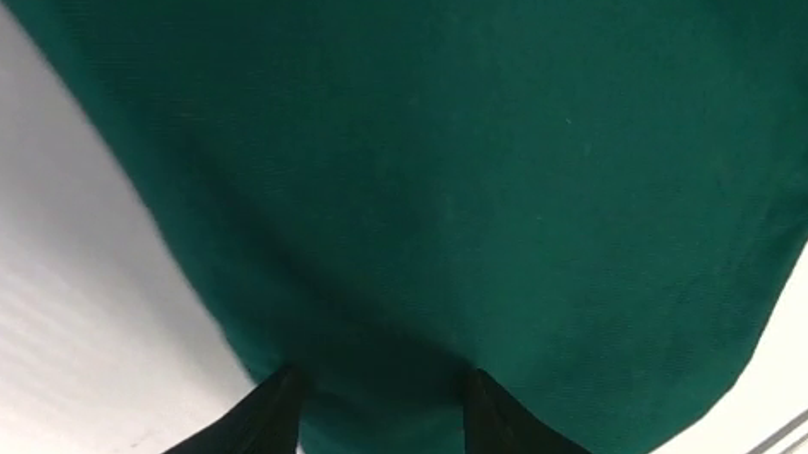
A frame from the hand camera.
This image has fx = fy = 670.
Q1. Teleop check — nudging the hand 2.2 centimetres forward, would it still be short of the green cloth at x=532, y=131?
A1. Yes

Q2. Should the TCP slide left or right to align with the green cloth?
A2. Right

